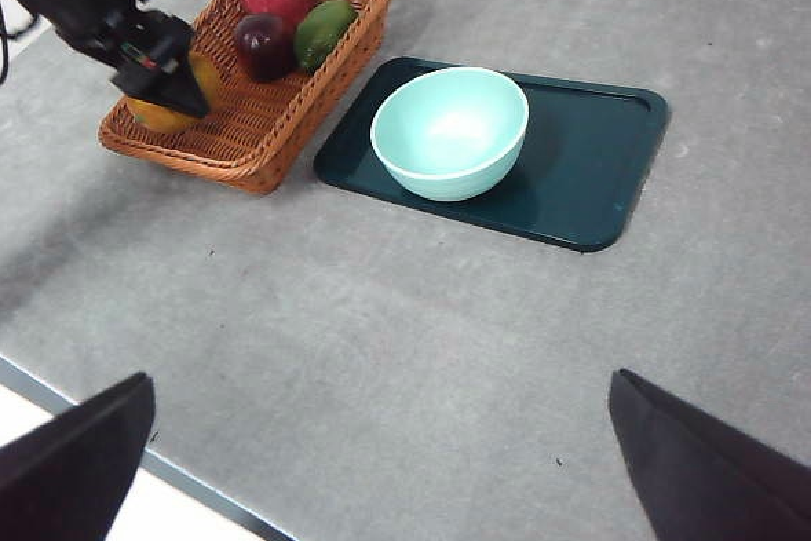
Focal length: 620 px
Q: how far is the hand from the brown wicker basket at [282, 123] at the finger tips
(Unit: centimetres) Leave out the unit.
A: 41.6
Q: I need to know whether the bowl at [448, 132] is less than 20 centimetres from the hand's fingertips. True or false?
A: false
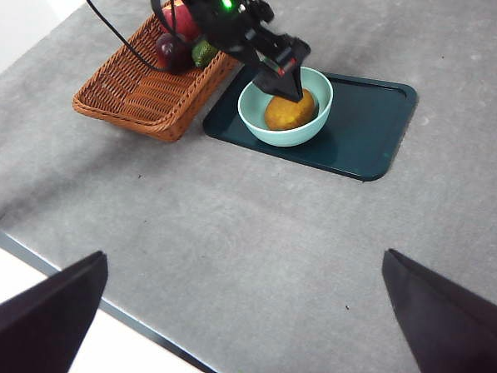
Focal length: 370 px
Q: how far is the hand from the mint-teal bowl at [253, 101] at the finger tips
(Unit: centimetres) Leave out the unit.
A: 40.2
